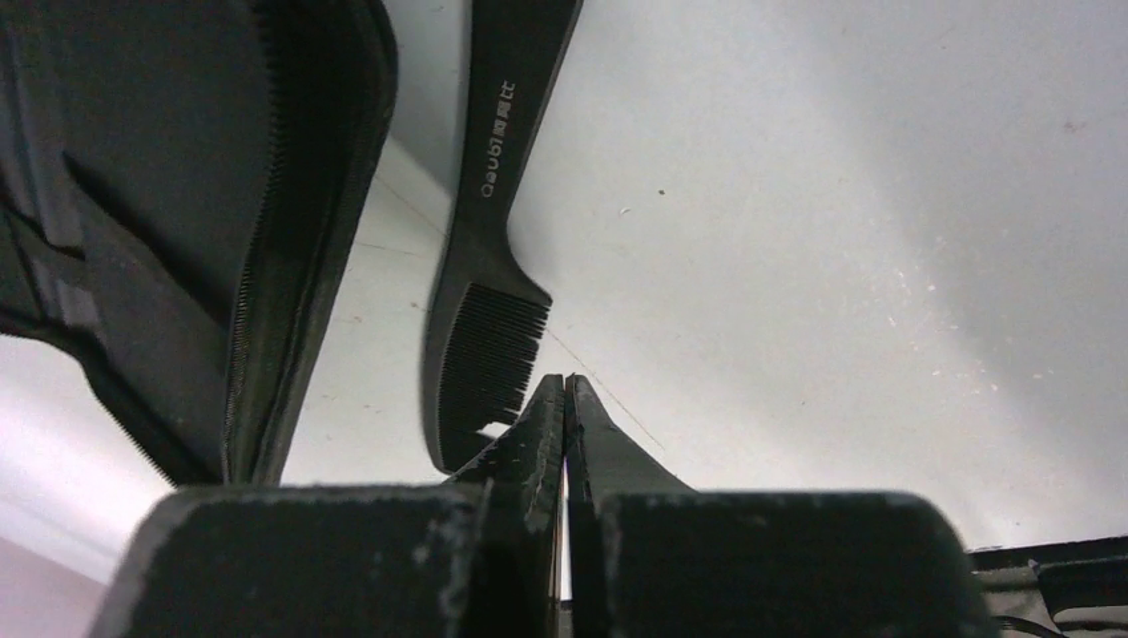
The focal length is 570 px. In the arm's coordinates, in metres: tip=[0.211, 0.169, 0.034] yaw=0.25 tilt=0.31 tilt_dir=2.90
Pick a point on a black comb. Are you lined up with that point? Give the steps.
Black comb: at (491, 305)
Going straight down, the gripper lands at: (590, 326)
Error right in the picture ≈ -0.029 m
Error up in the picture ≈ 0.002 m
Picture right, in the arm's axes = (cos(yaw), sin(yaw)) = (cos(0.25), sin(0.25)) = (0.969, 0.247)
Picture up, in the arm's axes = (-sin(yaw), cos(yaw)) = (-0.247, 0.969)
Move = error right · picture right + error up · picture up = -0.029 · (0.969, 0.247) + 0.002 · (-0.247, 0.969) = (-0.029, -0.005) m
Target = tip + move = (0.211, 0.169) + (-0.029, -0.005) = (0.182, 0.164) m
Distance to move = √((-0.029)² + (-0.005)²) = 0.029 m
Lined up (within 0.02 m)? 0.029 ≥ 0.02, so no
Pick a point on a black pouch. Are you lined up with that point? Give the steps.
Black pouch: at (197, 112)
Going straight down, the gripper lands at: (590, 326)
Error right in the picture ≈ -0.077 m
Error up in the picture ≈ 0.066 m
Picture right, in the arm's axes = (cos(yaw), sin(yaw)) = (cos(0.25), sin(0.25)) = (0.969, 0.247)
Picture up, in the arm's axes = (-sin(yaw), cos(yaw)) = (-0.247, 0.969)
Move = error right · picture right + error up · picture up = -0.077 · (0.969, 0.247) + 0.066 · (-0.247, 0.969) = (-0.091, 0.045) m
Target = tip + move = (0.211, 0.169) + (-0.091, 0.045) = (0.120, 0.214) m
Distance to move = √((-0.091)² + 0.045²) = 0.102 m
Lined up (within 0.02 m)? 0.102 ≥ 0.02, so no
